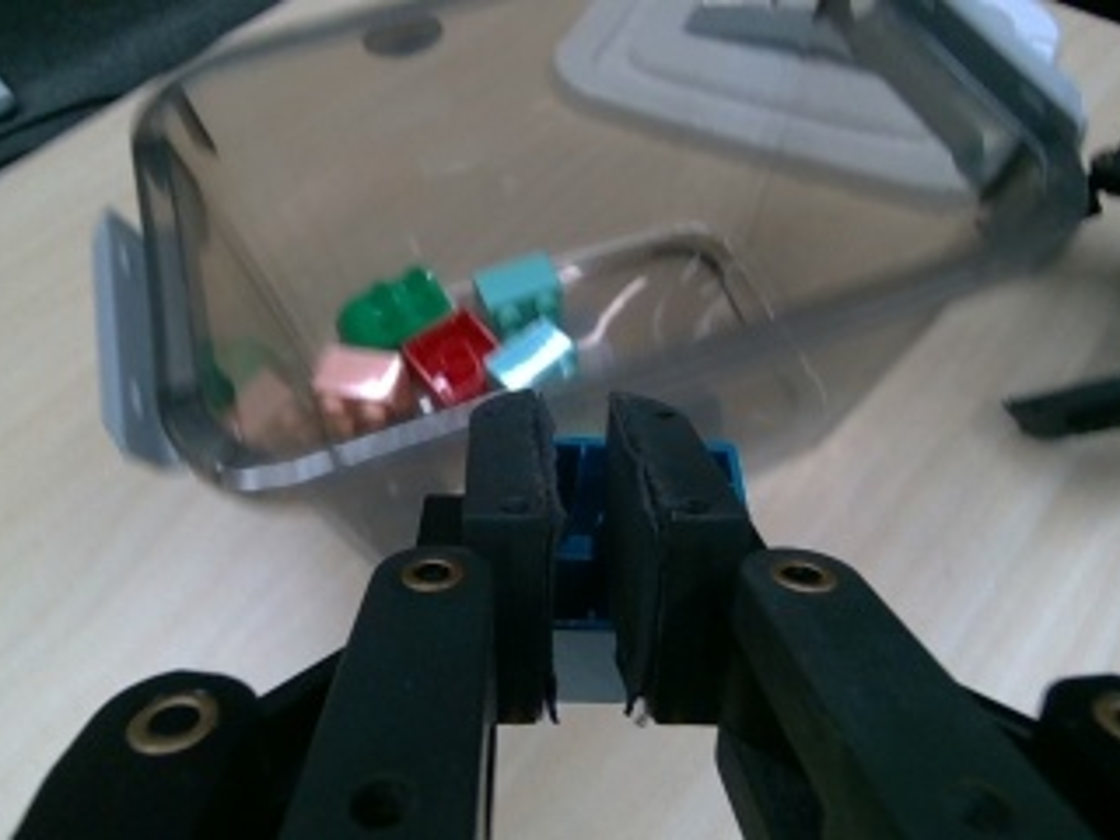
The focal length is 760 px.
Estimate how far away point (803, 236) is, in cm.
31.3
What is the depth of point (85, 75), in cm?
148.0
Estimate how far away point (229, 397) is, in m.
0.193
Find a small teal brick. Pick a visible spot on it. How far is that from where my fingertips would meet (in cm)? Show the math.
Where the fingertips would meet: at (571, 470), depth: about 11.4 cm
Small teal brick: at (519, 288), depth: about 30.3 cm
Ahead = object depth - fingertip depth = 30.3 - 11.4 = 18.9 cm
Right of the fingertips: about -0.4 cm
Down from the fingertips: about -6.0 cm
Total distance = sqrt(ahead^2 + right^2 + down^2) = sqrt(18.9^2 + (-0.4)^2 + (-6.0)^2) = 19.8 cm
